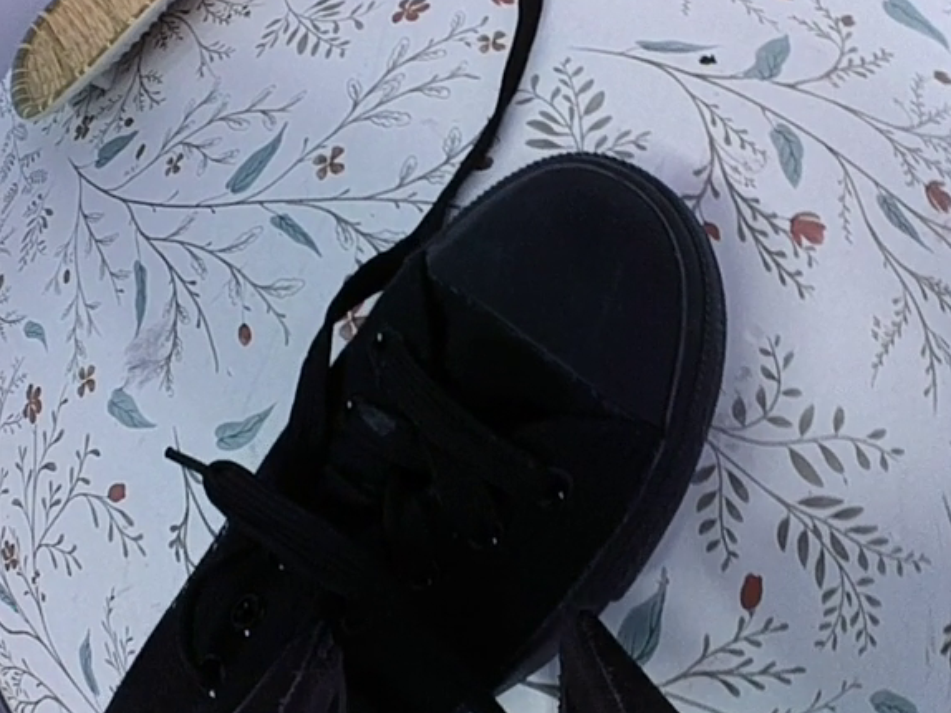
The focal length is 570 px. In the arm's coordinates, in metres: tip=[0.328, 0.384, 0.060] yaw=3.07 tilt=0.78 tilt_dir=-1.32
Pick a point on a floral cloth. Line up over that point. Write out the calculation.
Floral cloth: at (130, 261)
Going straight down, the gripper lands at: (470, 625)
Gap right in the image ≈ -0.158 m
Gap up in the image ≈ 0.127 m
Image right, in the arm's axes = (cos(yaw), sin(yaw)) = (cos(3.07), sin(3.07)) = (-0.997, 0.072)
Image up, in the arm's axes = (-sin(yaw), cos(yaw)) = (-0.072, -0.997)
Move = gap right × image right + gap up × image up = -0.158 × (-0.997, 0.072) + 0.127 × (-0.072, -0.997) = (0.148, -0.138) m
Target = tip + move = (0.328, 0.384) + (0.148, -0.138) = (0.476, 0.246) m
Distance to move = √(0.148² + (-0.138)²) = 0.202 m
Lined up to begin with (within 0.02 m)? 0.202 ≥ 0.02, so no
